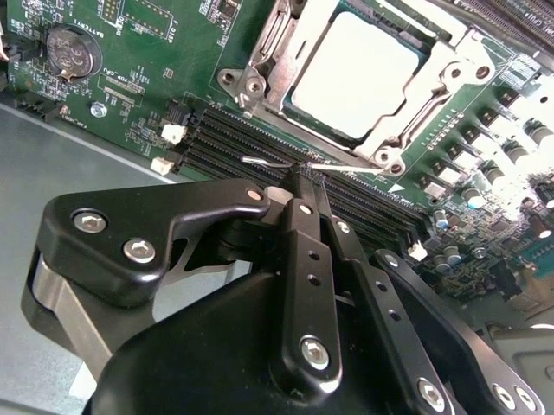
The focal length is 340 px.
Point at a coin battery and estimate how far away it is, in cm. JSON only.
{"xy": [68, 52], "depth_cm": 14.9}
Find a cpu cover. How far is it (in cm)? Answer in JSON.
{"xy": [264, 47], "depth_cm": 14.0}
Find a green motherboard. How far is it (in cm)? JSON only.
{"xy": [131, 96], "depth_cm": 16.6}
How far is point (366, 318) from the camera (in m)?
0.083
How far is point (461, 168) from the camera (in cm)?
17.1
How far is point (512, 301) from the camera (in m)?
0.196
